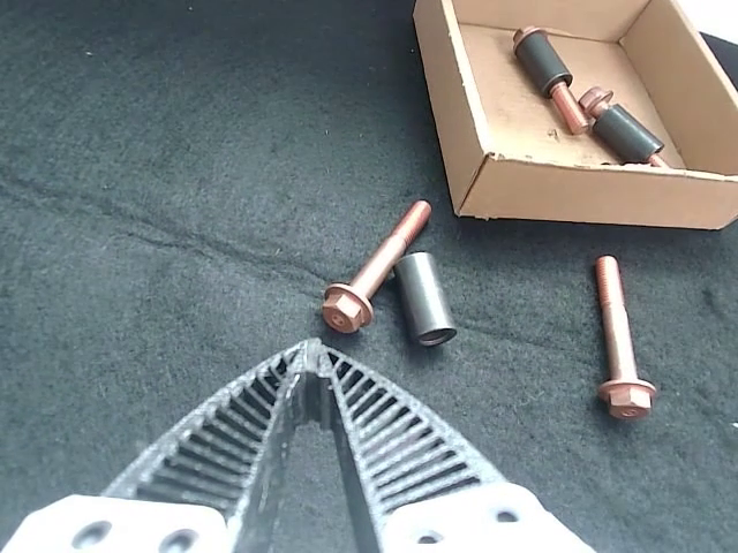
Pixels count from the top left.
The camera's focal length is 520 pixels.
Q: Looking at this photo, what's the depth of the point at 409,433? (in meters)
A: Roughly 0.098 m
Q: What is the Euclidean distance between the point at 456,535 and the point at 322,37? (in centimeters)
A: Roughly 35.7 cm
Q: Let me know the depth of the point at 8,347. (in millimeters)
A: Roughly 205 mm
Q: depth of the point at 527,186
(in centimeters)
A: Roughly 26.4 cm
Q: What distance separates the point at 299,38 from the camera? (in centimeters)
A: Roughly 35.9 cm
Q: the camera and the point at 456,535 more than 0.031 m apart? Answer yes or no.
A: Yes
